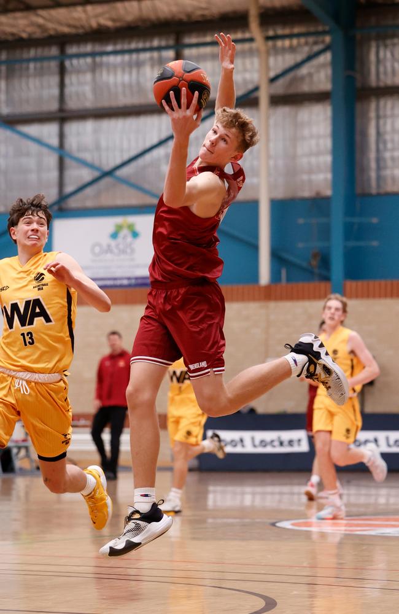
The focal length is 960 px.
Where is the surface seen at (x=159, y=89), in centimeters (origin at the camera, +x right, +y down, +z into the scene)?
(-21, -115, 507)

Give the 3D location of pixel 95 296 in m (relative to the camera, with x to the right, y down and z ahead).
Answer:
(-0.63, -0.06, 5.82)

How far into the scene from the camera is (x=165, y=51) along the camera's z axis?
2150 centimetres

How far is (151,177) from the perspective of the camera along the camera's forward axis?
70.3 feet

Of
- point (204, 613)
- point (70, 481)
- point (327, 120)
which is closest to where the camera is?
point (204, 613)

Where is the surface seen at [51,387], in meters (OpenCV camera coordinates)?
(-0.92, 0.50, 5.99)

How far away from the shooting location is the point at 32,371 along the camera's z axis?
5.95 m

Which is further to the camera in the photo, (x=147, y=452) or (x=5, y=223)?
(x=5, y=223)

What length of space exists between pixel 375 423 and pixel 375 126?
6878mm

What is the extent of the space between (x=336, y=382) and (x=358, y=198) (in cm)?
1422

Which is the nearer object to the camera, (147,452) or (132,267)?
(147,452)

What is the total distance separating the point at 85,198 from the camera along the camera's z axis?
21906 mm

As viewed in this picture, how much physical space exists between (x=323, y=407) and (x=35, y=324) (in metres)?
4.15

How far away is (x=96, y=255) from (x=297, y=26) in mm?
6540

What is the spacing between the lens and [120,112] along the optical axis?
2161cm

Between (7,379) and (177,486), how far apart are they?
3.89 m

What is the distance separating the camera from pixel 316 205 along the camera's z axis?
66.0 ft

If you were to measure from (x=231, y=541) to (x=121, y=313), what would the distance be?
13890 mm

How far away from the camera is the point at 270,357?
19766 millimetres

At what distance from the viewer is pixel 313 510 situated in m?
9.95

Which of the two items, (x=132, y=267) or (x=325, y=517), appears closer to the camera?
(x=325, y=517)

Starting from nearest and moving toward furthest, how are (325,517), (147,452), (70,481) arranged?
(147,452), (70,481), (325,517)

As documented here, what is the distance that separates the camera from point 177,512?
9.50 meters
